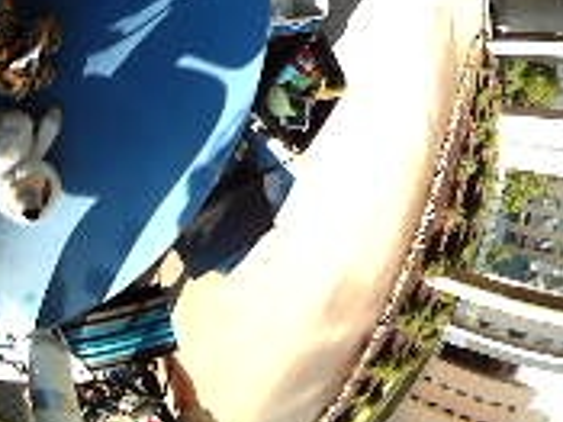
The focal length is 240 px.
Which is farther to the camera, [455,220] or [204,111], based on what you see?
[455,220]

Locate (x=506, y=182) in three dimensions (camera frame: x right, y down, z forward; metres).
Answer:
(6.166, -0.295, 5.126)

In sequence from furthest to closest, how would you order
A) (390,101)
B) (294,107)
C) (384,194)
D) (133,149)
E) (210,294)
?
1. (384,194)
2. (390,101)
3. (210,294)
4. (294,107)
5. (133,149)

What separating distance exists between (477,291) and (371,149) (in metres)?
3.817

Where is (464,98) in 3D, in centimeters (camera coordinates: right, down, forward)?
(383.4, -204.6, 381.7)

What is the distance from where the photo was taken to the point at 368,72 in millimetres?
1820

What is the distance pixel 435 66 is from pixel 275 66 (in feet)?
10.993

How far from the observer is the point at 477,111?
13.504 ft

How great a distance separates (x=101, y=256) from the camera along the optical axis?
0.333m

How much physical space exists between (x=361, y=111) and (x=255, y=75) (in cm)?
184.2

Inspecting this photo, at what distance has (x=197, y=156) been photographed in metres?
0.375

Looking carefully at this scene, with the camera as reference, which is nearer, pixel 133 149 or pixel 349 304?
pixel 133 149

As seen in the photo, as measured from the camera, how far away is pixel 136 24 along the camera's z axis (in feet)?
0.762

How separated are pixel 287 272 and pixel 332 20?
6.417 feet

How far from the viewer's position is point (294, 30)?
2.265 feet

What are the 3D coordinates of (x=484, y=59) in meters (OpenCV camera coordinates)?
(5.599, -3.622, 4.350)

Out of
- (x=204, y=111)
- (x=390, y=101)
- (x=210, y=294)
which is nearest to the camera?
(x=204, y=111)

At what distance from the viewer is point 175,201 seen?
1.246 ft

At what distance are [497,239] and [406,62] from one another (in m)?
6.008

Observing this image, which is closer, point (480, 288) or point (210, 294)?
point (210, 294)

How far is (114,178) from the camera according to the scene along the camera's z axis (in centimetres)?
30.6

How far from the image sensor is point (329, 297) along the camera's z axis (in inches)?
101.16

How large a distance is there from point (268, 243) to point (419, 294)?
4346 millimetres
